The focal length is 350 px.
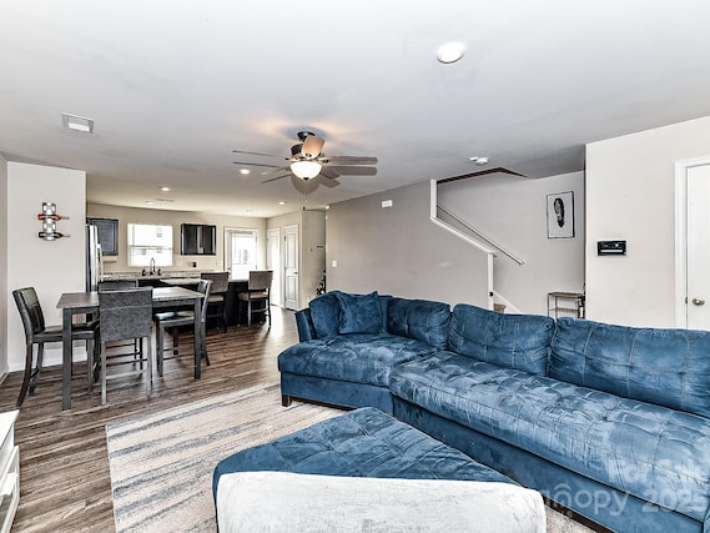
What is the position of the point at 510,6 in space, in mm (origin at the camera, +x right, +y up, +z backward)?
(698, 1169, -1619)

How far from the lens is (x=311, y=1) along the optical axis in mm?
1529

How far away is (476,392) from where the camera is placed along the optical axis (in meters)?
2.15

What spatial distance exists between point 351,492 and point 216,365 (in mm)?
3823

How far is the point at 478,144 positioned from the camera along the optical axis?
3.63 metres

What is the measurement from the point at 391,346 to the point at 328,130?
1970mm

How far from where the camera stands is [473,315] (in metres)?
2.97

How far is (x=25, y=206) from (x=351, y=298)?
13.0 ft

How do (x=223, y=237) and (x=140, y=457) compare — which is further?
(x=223, y=237)

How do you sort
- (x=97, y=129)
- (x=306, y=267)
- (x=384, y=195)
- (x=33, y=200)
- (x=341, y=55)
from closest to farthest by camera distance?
(x=341, y=55)
(x=97, y=129)
(x=33, y=200)
(x=384, y=195)
(x=306, y=267)

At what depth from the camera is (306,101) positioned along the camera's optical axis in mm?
2507

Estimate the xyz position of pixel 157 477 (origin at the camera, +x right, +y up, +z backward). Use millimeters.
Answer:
(-1168, -1246, -2018)

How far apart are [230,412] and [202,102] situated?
243cm

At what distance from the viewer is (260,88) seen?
2.28 m

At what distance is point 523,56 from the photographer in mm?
2031

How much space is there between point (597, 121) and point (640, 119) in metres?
0.32

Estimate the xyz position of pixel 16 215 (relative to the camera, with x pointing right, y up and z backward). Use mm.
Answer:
(-3914, 591, -3866)

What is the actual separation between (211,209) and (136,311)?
5.04 m

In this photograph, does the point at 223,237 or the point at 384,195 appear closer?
the point at 384,195

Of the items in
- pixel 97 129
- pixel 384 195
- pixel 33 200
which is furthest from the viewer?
pixel 384 195

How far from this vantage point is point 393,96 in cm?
248

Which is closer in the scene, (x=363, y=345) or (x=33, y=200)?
(x=363, y=345)

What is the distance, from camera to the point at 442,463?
4.83 feet
